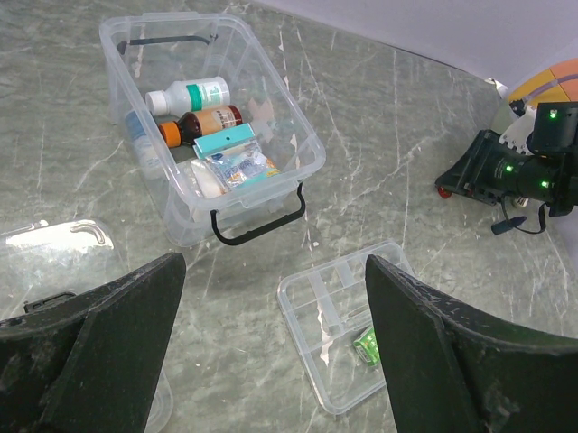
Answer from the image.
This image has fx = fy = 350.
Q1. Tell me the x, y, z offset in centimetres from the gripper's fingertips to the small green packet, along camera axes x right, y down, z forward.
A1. (9.3, 13.3, 27.3)

